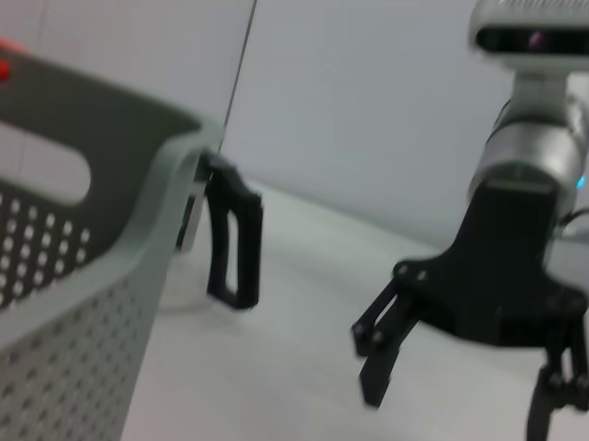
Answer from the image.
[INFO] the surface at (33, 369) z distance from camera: 19.7 centimetres
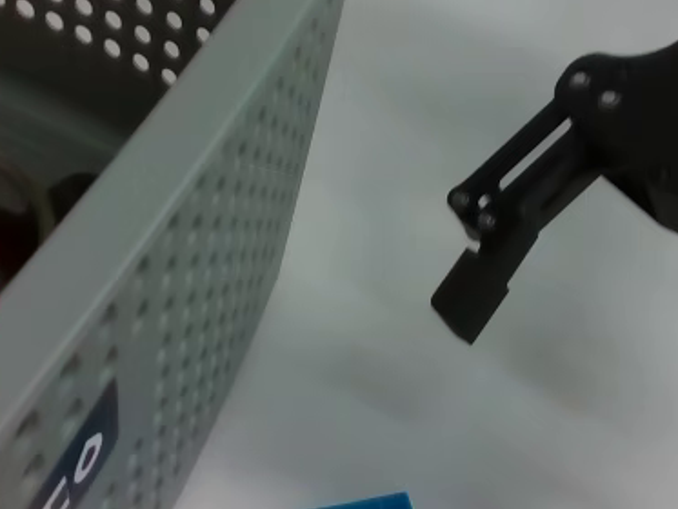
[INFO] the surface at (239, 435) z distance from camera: 30.0 centimetres
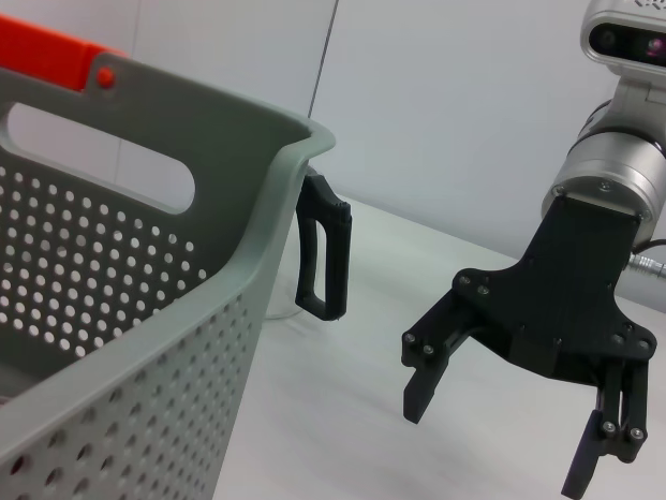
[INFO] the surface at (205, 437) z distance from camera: 24.2 centimetres
